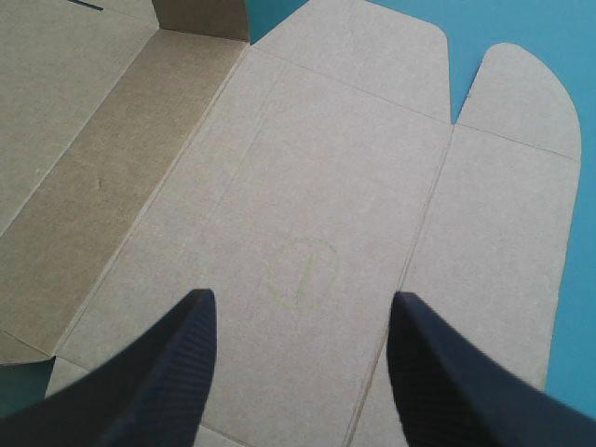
* **range to pixel [480, 364]:** 8.5 cm
* **camera-to-box at pixel [307, 168] distance:** 36.0 cm
* **camera range to pixel [83, 358]:** 29.6 cm
* **pixel [425, 149] observed depth:** 36.9 cm
* **pixel [525, 201] z-depth:** 34.7 cm
